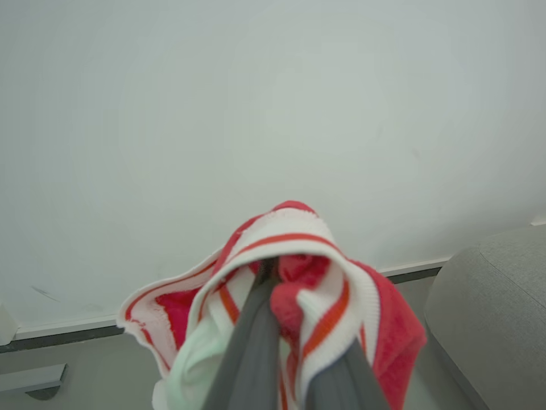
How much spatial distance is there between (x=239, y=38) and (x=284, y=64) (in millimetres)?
91

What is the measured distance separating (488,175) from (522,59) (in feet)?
0.963

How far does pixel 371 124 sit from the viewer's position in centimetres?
61.0

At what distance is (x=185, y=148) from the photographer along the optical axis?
0.560 metres

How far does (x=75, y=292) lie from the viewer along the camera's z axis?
2.181ft

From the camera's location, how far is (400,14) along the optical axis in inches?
20.40

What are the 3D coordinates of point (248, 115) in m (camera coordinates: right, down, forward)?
(-0.047, -0.175, 0.555)

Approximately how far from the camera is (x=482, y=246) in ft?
1.739

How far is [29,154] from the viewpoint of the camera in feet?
1.669

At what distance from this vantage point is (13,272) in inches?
23.93

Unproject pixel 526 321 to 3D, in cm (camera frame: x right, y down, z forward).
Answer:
(40.8, 18.7, 40.7)

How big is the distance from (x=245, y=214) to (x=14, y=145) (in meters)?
0.444

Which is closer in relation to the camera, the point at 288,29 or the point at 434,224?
the point at 288,29

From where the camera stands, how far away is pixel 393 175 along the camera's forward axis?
68.6 centimetres

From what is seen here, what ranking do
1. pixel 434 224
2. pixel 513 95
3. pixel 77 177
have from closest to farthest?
pixel 77 177
pixel 513 95
pixel 434 224

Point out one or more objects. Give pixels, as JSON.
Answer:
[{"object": "clothing", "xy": [293, 240]}]

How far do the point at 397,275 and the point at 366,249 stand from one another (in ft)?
0.586
